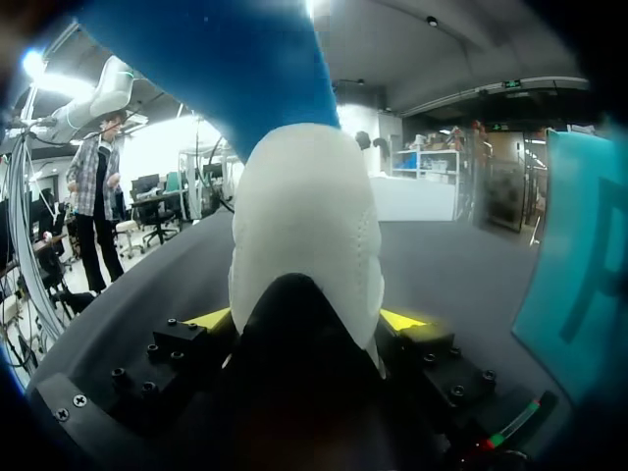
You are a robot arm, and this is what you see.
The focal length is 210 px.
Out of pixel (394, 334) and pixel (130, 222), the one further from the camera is pixel (130, 222).
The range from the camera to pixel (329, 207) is 7.6 cm.
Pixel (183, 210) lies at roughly 193.7 cm from the camera.
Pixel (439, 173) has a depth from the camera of 304.5 cm.
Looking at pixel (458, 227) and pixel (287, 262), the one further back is pixel (458, 227).
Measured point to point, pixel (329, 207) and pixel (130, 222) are 333.5 cm apart.
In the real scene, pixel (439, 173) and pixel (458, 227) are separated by 350.7 cm, point to point.
